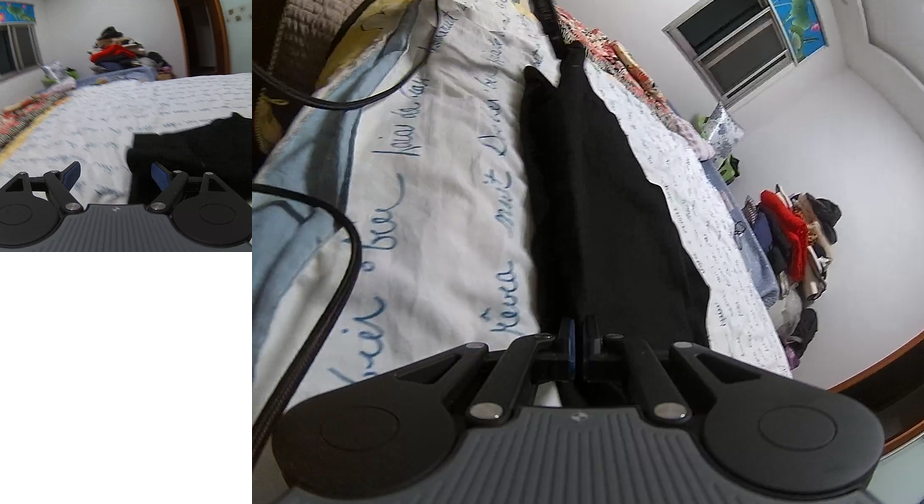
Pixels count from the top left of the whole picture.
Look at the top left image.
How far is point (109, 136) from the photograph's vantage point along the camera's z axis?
1.207ft

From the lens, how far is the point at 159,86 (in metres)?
0.716

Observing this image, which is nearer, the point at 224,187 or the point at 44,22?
the point at 224,187

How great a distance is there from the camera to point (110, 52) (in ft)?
6.742

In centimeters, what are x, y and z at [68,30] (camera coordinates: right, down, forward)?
(-117.5, -204.8, 244.4)

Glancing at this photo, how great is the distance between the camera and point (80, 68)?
286.3cm

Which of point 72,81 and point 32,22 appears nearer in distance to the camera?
point 72,81

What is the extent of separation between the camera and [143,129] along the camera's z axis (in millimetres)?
372

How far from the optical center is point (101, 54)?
2131 millimetres

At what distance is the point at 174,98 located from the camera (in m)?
0.537

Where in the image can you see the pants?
(214,155)

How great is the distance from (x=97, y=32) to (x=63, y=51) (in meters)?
0.854

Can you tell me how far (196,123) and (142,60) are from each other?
2305 mm

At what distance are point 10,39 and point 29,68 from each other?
2.383ft

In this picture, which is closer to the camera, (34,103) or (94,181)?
(94,181)

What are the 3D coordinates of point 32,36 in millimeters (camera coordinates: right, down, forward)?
(-1839, -1828, 2073)

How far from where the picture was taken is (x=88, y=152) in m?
0.322

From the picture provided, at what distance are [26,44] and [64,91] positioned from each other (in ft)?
6.162
